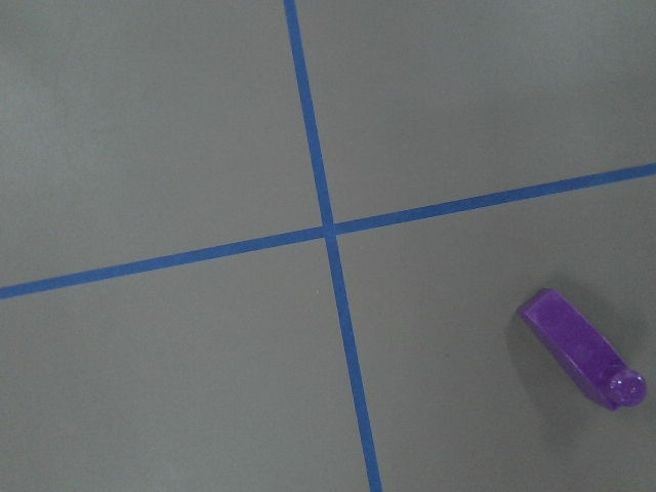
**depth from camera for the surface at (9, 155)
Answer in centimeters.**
~42 cm

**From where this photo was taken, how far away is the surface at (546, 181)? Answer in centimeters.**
~40 cm

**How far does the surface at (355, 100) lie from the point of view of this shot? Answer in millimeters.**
~412 mm

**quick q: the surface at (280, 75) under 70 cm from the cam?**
yes

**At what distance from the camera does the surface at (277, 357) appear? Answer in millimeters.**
~403 mm

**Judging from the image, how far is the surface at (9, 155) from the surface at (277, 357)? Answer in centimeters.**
~30 cm

